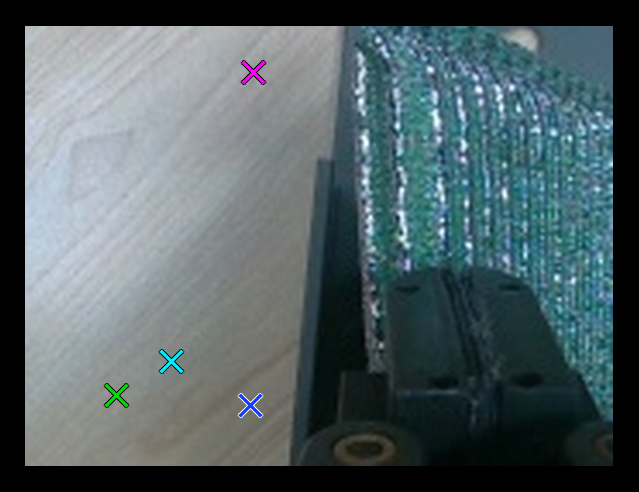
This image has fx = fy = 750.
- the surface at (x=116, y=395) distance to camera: 179 mm.
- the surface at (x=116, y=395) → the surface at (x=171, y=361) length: 15 mm.
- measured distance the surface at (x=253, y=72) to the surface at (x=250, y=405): 79 mm.
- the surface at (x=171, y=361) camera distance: 179 mm.
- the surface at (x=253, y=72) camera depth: 181 mm.
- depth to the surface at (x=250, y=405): 177 mm.
